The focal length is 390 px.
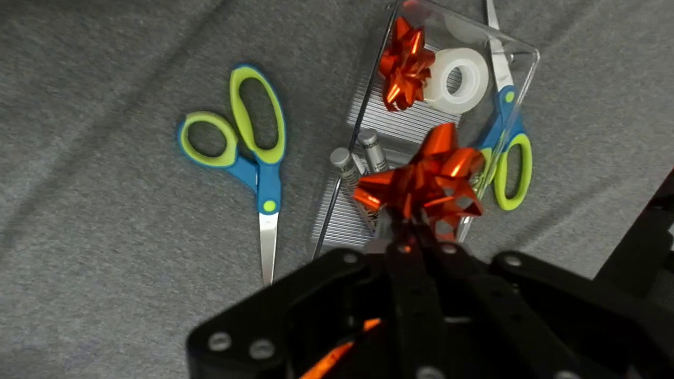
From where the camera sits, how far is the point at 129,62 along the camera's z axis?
27.5cm

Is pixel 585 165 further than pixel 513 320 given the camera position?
Yes

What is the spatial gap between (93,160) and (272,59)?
155 mm

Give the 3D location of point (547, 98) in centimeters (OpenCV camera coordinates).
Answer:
(20.9, -9.3, 38.5)

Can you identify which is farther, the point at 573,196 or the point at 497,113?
the point at 573,196

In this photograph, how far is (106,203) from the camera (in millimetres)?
303

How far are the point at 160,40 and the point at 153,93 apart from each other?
0.038 meters

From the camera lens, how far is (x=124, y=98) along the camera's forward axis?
0.281m

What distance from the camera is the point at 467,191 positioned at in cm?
15.5

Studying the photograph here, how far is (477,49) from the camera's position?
0.343 m

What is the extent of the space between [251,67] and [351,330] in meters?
0.224

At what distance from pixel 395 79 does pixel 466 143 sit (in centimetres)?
11.9

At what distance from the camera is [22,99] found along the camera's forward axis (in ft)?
0.866

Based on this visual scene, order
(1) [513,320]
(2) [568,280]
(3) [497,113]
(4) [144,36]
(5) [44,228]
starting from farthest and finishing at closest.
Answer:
1. (3) [497,113]
2. (5) [44,228]
3. (4) [144,36]
4. (2) [568,280]
5. (1) [513,320]

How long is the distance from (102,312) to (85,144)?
14.9 cm

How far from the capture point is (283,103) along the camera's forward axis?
315 mm

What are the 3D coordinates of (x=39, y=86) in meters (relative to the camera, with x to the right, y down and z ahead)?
(-0.203, -0.072, 0.264)

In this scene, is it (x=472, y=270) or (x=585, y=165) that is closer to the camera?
(x=472, y=270)

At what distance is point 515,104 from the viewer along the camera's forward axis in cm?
35.5

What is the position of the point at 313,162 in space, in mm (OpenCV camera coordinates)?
(-21, -25, 340)

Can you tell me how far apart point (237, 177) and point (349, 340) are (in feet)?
0.732

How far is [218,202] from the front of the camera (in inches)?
12.92

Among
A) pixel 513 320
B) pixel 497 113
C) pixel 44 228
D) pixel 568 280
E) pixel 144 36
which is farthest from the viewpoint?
pixel 497 113
